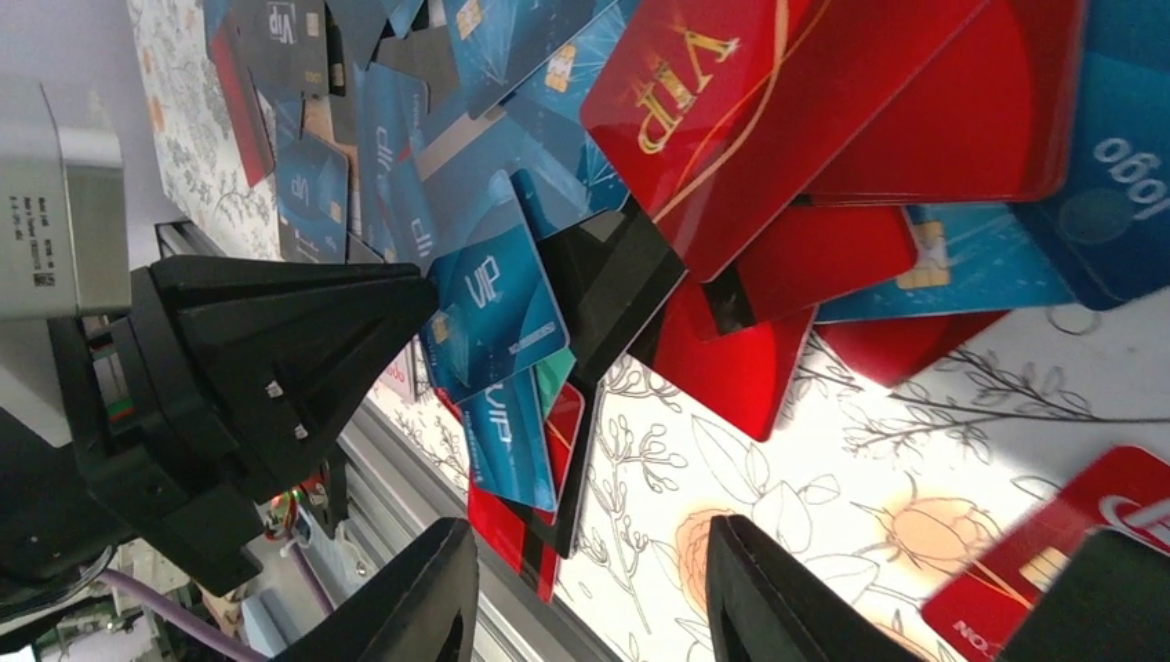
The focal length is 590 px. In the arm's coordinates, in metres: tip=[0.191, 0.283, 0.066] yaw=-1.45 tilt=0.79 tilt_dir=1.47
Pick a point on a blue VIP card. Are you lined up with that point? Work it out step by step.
Blue VIP card: pixel (985, 269)
Spot straight below the gripper: (771, 440)
Error right in the image ≈ 0.035 m
Error up in the image ≈ 0.042 m
Image right, in the arm's axes = (cos(yaw), sin(yaw)) = (cos(-1.45), sin(-1.45)) = (0.121, -0.993)
Image up, in the arm's axes = (-sin(yaw), cos(yaw)) = (0.993, 0.121)
Move = error right × image right + error up × image up = 0.035 × (0.121, -0.993) + 0.042 × (0.993, 0.121) = (0.046, -0.030) m
New position = tip + move = (0.191, 0.283) + (0.046, -0.030) = (0.237, 0.253) m
Distance to move = √(0.046² + (-0.030)²) = 0.055 m
Lined up (within 0.02 m)? 0.055 ≥ 0.02, so no
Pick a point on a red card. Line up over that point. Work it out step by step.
Red card: pixel (737, 93)
Spot straight below the gripper: (771, 440)
Error right in the image ≈ -0.008 m
Error up in the image ≈ 0.072 m
Image right, in the arm's axes = (cos(yaw), sin(yaw)) = (cos(-1.45), sin(-1.45)) = (0.121, -0.993)
Image up, in the arm's axes = (-sin(yaw), cos(yaw)) = (0.993, 0.121)
Move = error right × image right + error up × image up = -0.008 × (0.121, -0.993) + 0.072 × (0.993, 0.121) = (0.071, 0.017) m
New position = tip + move = (0.191, 0.283) + (0.071, 0.017) = (0.262, 0.300) m
Distance to move = √(0.071² + 0.017²) = 0.073 m
Already lined up (within 0.02 m)? 0.073 ≥ 0.02, so no
